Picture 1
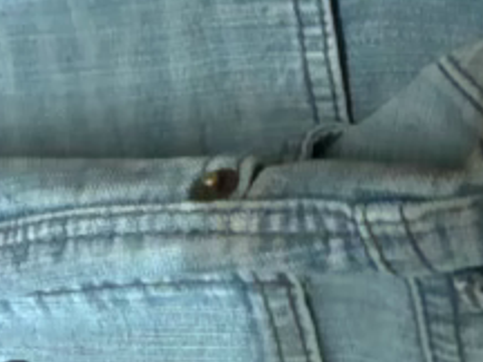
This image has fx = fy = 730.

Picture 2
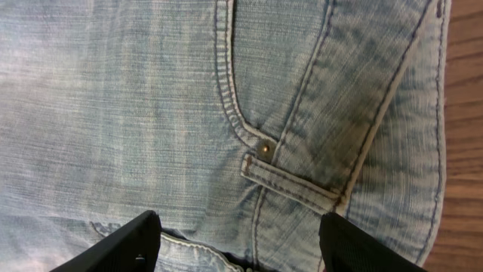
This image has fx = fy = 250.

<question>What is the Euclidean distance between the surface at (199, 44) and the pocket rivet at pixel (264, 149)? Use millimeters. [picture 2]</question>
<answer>61 millimeters.</answer>
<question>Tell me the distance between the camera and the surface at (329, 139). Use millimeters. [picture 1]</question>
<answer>200 millimeters.</answer>
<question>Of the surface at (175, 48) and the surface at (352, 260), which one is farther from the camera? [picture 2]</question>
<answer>The surface at (175, 48).</answer>
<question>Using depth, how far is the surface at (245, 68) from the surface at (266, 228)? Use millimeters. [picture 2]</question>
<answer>85 millimeters.</answer>
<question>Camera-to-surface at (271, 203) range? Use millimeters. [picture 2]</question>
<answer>128 millimeters.</answer>
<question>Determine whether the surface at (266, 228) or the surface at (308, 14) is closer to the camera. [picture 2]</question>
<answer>The surface at (308, 14).</answer>
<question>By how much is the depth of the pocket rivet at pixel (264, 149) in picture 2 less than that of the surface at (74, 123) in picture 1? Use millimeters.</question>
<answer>116 millimeters.</answer>
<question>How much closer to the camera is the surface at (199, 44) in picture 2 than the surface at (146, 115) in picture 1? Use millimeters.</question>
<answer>106 millimeters.</answer>
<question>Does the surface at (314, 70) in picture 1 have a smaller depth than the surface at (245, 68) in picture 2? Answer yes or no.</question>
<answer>No.</answer>
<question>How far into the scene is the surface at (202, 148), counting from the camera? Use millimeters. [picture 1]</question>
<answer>224 millimeters.</answer>
